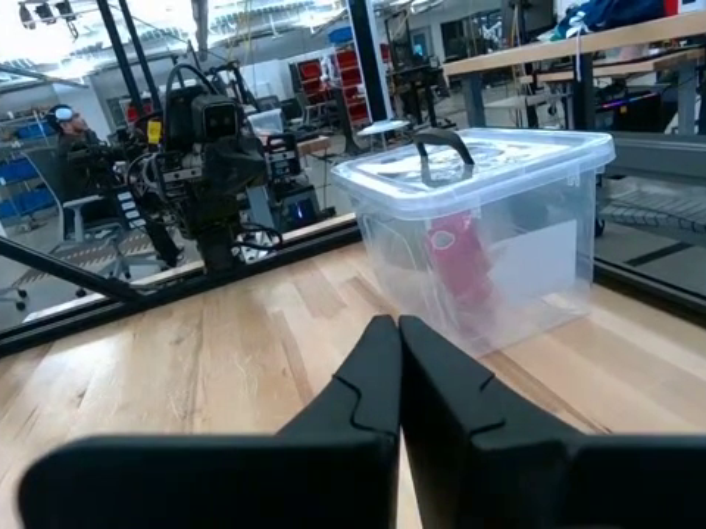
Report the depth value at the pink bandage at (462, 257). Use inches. 15.3 in
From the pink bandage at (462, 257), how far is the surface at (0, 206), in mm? 4685 mm
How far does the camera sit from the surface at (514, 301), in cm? 41.5 cm
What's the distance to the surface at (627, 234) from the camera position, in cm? 202.0 cm
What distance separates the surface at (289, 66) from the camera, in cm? 430.0 cm
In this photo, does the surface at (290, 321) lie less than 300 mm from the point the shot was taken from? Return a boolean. false
